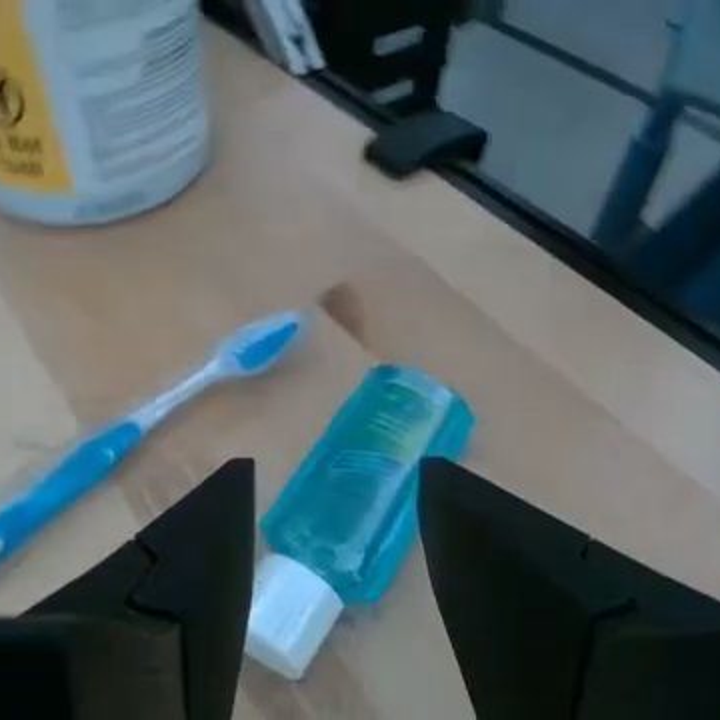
the whitish translucent plastic cup lateral displacement from the gripper axis (metres; positive means right) = -0.085
planar end effector move to the blue tube (metres; count right and up as positive) = [+0.013, -0.030]
TCP approach offset of the whitish translucent plastic cup (metres) = 0.146
wrist-cam vertical offset from the tool axis to the whitish translucent plastic cup (metres; use signs: + is up) = +0.066
